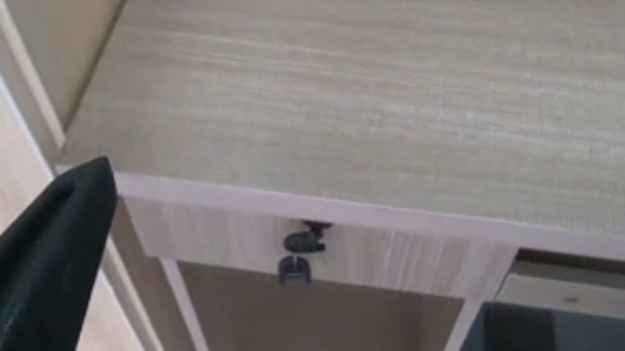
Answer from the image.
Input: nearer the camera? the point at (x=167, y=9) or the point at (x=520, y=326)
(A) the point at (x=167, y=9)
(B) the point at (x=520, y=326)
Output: A
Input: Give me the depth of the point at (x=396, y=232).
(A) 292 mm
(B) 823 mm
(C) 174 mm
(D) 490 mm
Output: D
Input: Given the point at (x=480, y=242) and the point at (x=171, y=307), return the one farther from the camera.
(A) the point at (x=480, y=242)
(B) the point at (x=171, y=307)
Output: B
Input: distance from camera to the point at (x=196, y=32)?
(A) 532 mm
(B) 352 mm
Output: A
